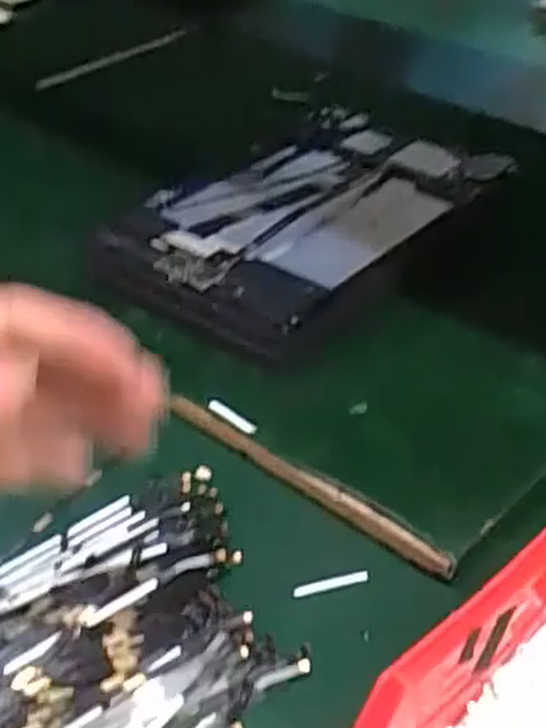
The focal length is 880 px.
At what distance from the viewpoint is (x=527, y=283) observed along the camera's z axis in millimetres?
536

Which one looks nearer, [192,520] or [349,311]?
[192,520]

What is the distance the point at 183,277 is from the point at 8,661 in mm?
228

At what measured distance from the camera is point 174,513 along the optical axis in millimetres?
389

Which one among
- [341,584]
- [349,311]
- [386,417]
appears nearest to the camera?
[341,584]

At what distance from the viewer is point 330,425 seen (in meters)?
0.42

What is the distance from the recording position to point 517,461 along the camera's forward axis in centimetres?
39.5

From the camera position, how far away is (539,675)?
0.955ft

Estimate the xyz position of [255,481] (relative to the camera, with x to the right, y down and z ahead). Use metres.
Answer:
(-0.008, 0.055, 0.403)

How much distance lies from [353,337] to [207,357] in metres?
0.08

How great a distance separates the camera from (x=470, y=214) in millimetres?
546

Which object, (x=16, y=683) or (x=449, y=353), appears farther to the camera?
(x=449, y=353)

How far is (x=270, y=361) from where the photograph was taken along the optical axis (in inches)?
17.63

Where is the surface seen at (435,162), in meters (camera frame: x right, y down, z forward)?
(0.103, -0.125, 0.582)

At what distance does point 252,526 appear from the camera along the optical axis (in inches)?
15.14

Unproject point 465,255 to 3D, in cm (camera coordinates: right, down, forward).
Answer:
(11.2, -6.1, 52.9)

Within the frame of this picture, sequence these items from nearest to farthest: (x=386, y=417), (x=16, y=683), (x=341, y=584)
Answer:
(x=16, y=683)
(x=341, y=584)
(x=386, y=417)

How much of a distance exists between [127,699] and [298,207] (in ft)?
1.05

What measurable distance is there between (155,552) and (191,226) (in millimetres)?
222

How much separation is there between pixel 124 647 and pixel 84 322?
0.14m

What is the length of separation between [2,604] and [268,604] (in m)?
0.11

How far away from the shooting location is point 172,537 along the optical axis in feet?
1.22

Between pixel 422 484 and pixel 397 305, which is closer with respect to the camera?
pixel 422 484
